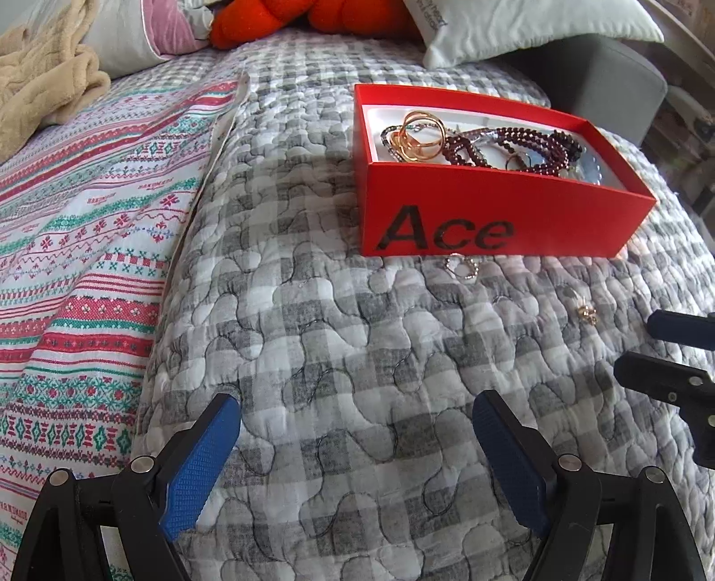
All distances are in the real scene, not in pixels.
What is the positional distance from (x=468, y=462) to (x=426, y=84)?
0.410 meters

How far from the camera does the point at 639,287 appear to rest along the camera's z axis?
16.7 centimetres

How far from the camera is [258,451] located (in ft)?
0.377

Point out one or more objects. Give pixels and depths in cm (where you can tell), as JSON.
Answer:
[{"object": "red box", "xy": [500, 223], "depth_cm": 15.2}, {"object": "small silver ring", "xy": [462, 265]}, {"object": "striped patterned blanket", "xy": [90, 223], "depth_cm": 24.1}, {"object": "small gold earring", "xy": [587, 311], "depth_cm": 15.5}]

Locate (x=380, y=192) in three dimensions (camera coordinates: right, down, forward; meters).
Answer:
(0.009, -0.046, 0.135)

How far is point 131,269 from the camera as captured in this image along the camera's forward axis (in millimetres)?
212

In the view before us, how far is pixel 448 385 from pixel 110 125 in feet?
1.796

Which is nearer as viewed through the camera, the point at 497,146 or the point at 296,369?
the point at 296,369

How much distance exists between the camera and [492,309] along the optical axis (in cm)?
15.4

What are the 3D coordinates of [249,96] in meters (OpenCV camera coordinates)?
(-0.131, -0.245, 0.325)

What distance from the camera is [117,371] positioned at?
0.583 ft

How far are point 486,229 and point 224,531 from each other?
7.08 inches

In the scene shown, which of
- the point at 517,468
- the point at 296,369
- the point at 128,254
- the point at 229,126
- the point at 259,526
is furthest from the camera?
the point at 229,126

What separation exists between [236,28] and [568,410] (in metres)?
0.757

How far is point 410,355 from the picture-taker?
0.139 meters

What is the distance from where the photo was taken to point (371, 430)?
12.0cm

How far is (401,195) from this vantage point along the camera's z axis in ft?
0.447

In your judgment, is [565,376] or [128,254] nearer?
[565,376]
